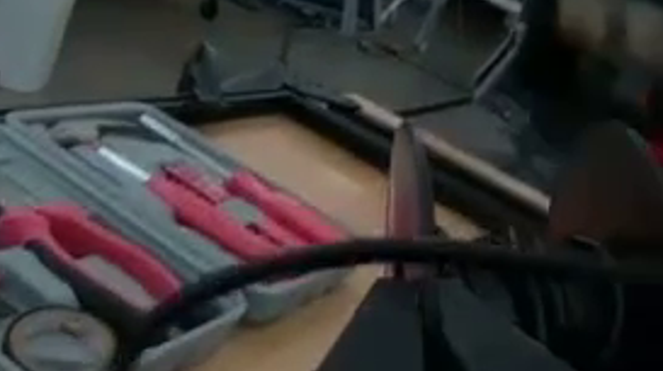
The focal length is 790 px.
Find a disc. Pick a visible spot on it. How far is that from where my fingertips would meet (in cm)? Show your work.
Where the fingertips would meet: at (432, 321), depth ≈ 11.0 cm
Disc: at (59, 345), depth ≈ 30.2 cm
Forward = object depth - fingertip depth = 30.2 - 11.0 = 19.2 cm
Right of the fingertips ≈ -12.6 cm
Down from the fingertips ≈ 4.3 cm
Total distance = √(forward² + right² + down²) = √(19.2² + (-12.6)² + 4.3²) = 23.4 cm
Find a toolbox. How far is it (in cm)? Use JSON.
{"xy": [146, 149], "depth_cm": 49.5}
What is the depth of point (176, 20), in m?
3.87
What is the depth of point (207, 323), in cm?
34.3
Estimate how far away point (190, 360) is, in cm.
34.0
